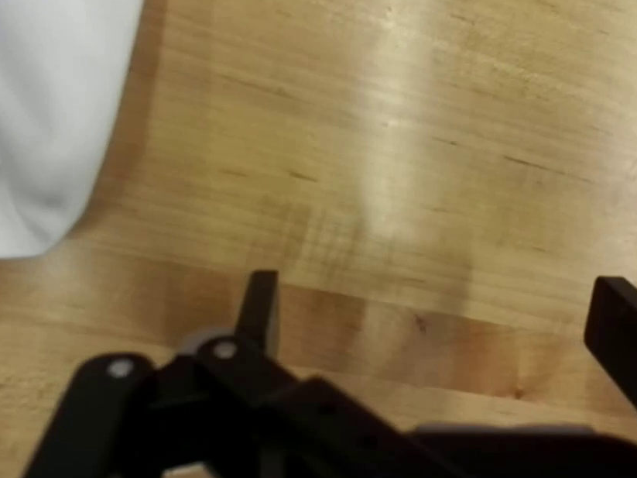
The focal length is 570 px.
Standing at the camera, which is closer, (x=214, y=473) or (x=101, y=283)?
(x=214, y=473)

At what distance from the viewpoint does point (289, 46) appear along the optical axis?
0.181 meters

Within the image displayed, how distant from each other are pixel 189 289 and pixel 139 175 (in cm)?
3.9

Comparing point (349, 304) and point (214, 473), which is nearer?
point (214, 473)

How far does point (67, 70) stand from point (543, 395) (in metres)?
0.192

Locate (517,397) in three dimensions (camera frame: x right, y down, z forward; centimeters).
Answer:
(7.4, 5.9, 21.1)

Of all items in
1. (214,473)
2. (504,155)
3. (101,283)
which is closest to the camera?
(214,473)

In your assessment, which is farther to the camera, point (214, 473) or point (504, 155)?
point (504, 155)

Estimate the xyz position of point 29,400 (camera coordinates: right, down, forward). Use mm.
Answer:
(-88, 49, 175)

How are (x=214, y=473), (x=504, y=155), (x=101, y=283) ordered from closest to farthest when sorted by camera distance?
(x=214, y=473), (x=101, y=283), (x=504, y=155)

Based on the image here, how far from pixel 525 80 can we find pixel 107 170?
0.474ft

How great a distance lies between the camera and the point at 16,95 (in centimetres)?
13.1

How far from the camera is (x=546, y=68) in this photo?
20.1 cm

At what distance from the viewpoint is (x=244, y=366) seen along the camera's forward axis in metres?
0.108

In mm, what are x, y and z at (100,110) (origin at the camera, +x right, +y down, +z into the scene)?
(-54, -32, 141)

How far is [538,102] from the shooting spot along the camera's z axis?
0.202m

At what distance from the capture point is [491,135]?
0.199 metres

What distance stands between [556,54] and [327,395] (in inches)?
6.49

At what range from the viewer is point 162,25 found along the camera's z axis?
0.565ft

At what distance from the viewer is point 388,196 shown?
0.635 feet

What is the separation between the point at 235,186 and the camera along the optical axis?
0.182 m
